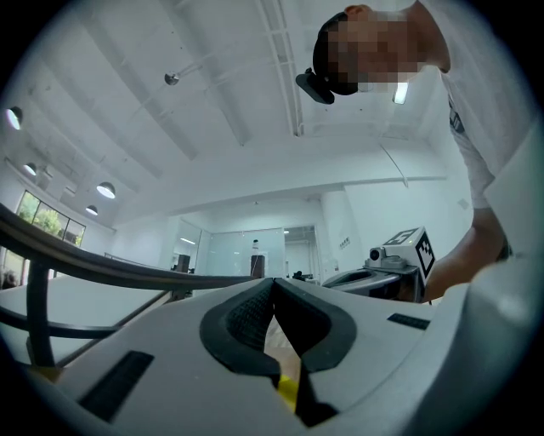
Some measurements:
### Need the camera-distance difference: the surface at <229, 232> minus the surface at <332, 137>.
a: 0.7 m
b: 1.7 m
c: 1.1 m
b

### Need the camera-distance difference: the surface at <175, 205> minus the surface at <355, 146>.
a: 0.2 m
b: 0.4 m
b

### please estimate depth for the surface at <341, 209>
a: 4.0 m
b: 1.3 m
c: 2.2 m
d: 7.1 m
c

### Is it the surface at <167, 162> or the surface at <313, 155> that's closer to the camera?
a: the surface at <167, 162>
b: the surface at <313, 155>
b

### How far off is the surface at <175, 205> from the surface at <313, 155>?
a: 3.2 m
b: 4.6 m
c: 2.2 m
a

